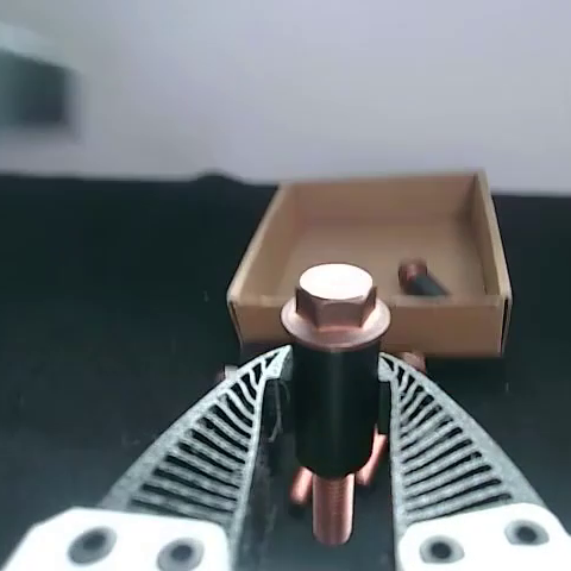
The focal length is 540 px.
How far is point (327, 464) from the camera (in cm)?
12.6
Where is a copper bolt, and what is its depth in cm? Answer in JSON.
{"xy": [332, 496], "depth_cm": 13.3}
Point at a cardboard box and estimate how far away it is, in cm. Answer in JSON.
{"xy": [366, 223], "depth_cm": 43.5}
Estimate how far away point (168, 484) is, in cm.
8.6
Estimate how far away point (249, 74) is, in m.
0.454
